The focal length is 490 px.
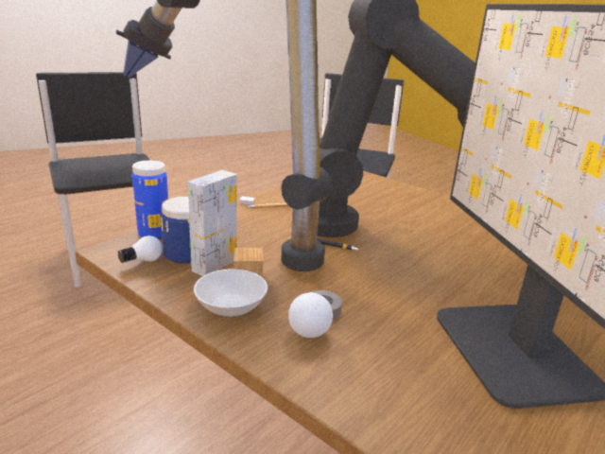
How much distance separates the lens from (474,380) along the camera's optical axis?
669 mm

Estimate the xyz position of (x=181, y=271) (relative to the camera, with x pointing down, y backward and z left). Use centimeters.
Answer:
(8.3, -89.7, 22.5)

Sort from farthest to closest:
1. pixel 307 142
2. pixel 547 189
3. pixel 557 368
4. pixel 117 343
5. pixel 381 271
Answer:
1. pixel 117 343
2. pixel 381 271
3. pixel 307 142
4. pixel 557 368
5. pixel 547 189

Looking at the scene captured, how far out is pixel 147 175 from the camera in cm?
94.9

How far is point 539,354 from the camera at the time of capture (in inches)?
27.73

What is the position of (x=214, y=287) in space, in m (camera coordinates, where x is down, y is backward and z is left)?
(0.102, -0.824, 0.150)

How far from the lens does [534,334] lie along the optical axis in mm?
690

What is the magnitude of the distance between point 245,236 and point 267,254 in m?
0.094

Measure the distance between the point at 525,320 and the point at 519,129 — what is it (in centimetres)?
27.8

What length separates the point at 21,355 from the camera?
1.710 meters

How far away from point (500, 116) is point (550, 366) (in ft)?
1.229

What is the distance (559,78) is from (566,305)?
0.432m

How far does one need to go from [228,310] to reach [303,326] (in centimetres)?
12.2

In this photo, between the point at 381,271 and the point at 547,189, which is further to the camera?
the point at 381,271

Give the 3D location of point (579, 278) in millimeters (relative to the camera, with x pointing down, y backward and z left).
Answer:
(62, -589, -335)

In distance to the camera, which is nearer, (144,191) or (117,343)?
(144,191)

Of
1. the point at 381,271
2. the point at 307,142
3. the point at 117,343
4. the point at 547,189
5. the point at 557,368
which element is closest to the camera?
the point at 547,189

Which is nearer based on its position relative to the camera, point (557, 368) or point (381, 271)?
point (557, 368)

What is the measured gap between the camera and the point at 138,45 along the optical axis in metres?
1.060

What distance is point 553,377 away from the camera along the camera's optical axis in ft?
2.192

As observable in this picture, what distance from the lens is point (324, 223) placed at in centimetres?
105.1

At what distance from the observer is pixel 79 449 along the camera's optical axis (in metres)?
1.366

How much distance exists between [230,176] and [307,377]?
1.262 feet
